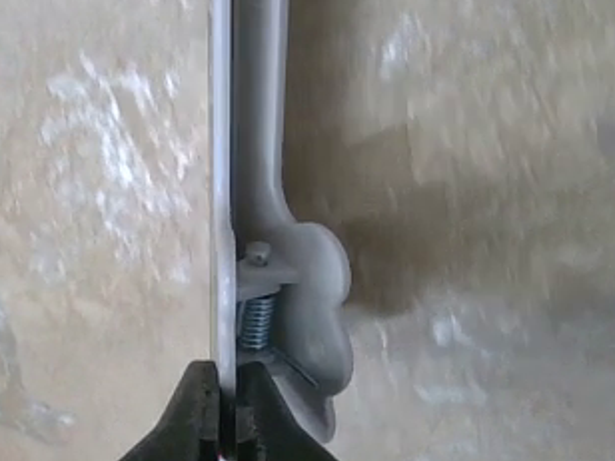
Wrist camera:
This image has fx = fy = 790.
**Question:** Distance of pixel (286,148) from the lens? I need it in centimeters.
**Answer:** Roughly 15.5 centimeters

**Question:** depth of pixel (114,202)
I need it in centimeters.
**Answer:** Roughly 17.9 centimeters

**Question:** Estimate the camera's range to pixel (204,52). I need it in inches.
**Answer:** Roughly 6.1 inches

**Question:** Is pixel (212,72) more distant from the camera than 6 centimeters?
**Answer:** Yes

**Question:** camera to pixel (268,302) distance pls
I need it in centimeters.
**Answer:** Roughly 13.9 centimeters

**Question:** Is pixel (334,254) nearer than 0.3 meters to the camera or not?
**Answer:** Yes

